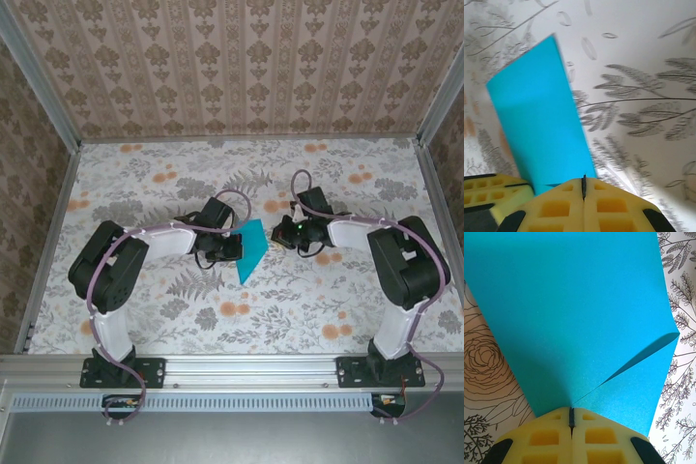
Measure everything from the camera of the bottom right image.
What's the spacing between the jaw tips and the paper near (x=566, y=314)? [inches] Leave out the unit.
2.0

